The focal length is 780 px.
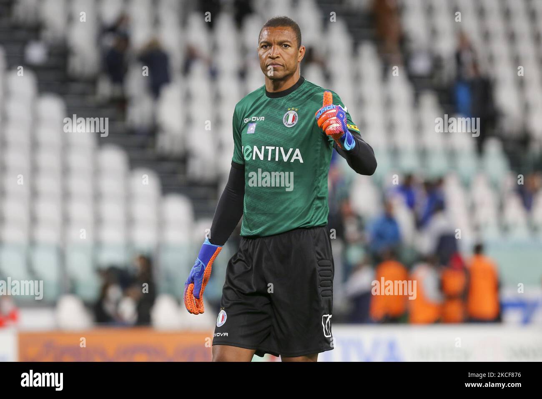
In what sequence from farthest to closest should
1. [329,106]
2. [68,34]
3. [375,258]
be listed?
[68,34], [375,258], [329,106]

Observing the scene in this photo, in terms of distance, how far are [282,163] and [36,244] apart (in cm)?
596

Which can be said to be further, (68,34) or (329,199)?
(68,34)

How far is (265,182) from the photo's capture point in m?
4.02

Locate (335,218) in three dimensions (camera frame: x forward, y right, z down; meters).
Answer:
(9.94, 0.82, 0.25)

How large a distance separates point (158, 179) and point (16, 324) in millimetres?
3156

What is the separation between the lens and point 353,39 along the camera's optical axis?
1397 centimetres

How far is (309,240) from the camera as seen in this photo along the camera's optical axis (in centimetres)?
396

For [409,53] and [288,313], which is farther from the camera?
[409,53]

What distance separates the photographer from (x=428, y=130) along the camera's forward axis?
12.5 meters

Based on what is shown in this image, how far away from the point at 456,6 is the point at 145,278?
8970 mm

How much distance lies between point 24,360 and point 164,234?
2.64m

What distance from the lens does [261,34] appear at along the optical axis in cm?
407

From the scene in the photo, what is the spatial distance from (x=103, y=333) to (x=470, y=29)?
9.09 m

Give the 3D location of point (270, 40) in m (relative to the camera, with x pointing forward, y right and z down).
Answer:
(4.00, 0.00, -0.81)

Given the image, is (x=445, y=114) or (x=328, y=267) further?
(x=445, y=114)

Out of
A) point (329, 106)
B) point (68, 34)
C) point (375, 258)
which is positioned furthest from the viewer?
point (68, 34)

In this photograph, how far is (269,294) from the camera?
13.0 feet

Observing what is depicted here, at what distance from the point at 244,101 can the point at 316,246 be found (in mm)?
894

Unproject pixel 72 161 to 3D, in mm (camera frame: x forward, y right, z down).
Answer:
(10867, -2754, -529)

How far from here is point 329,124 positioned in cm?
377

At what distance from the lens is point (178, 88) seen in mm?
11992
